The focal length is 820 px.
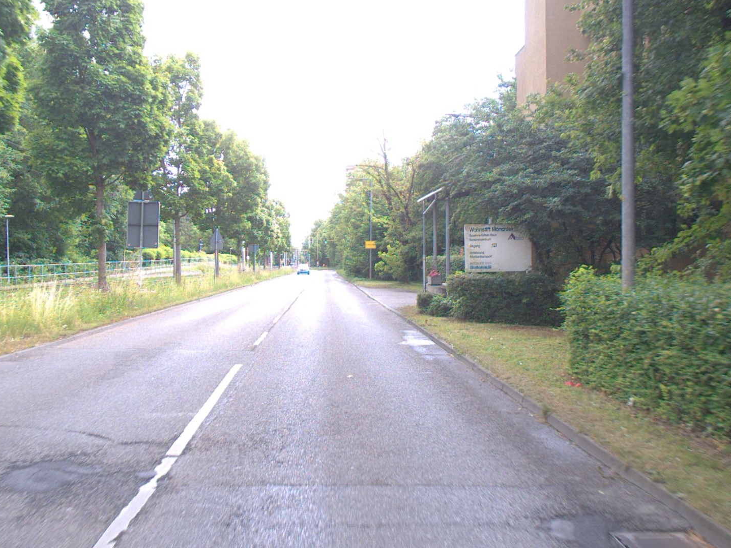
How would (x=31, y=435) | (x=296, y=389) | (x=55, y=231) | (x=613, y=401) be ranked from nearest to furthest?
(x=31, y=435) < (x=613, y=401) < (x=296, y=389) < (x=55, y=231)

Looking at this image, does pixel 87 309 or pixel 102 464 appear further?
pixel 87 309

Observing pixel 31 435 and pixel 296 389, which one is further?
pixel 296 389

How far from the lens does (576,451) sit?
23.2ft

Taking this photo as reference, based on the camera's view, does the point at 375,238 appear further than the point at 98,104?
Yes

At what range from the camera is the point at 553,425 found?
813cm

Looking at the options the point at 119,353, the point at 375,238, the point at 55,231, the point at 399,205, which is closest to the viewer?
the point at 119,353

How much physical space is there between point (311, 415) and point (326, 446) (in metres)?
1.45

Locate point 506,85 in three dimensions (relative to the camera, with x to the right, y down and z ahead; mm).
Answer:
(8440, -10792, 49361)

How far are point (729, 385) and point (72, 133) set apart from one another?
21.0m

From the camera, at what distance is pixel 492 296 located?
20.4 metres

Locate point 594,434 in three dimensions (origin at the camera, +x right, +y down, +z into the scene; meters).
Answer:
(1.98, 1.33, 7.20)

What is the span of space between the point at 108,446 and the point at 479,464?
10.2ft

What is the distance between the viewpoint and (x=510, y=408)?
9.11 meters

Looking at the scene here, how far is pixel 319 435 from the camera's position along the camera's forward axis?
24.6ft

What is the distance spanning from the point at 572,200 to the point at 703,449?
13257mm

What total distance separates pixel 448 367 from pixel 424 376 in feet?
3.17

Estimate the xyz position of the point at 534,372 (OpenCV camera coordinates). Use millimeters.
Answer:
(2218, 1240, 10917)

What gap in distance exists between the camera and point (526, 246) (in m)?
22.7

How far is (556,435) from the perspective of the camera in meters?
7.69

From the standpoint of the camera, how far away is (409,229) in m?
54.1

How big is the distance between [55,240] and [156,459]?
5771 cm

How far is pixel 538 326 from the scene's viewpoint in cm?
1884
